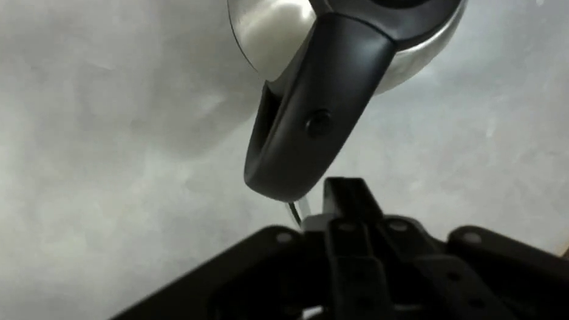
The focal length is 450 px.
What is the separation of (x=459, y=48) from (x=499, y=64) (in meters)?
0.047

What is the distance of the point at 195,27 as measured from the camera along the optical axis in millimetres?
420

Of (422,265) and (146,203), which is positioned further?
(146,203)

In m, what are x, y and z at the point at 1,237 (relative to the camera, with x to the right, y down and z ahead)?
(-0.296, 0.081, 0.456)

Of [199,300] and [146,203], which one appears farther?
[146,203]

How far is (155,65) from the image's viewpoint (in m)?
0.426

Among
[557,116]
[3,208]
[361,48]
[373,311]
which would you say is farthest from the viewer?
[557,116]

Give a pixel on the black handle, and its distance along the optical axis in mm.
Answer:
(325, 83), 221 mm

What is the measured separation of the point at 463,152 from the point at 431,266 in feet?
1.381

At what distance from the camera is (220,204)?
0.473 m

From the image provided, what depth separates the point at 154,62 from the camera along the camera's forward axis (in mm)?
425

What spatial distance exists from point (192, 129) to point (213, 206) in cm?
8.6

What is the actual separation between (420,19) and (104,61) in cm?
31.1

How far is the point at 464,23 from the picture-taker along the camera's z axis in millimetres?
452

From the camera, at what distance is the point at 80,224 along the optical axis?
0.462m

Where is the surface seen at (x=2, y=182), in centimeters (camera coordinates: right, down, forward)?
(-28.5, 2.3, 44.1)

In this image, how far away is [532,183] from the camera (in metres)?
0.510

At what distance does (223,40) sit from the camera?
1.397ft

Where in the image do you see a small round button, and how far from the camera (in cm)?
(317, 122), 22.6 cm
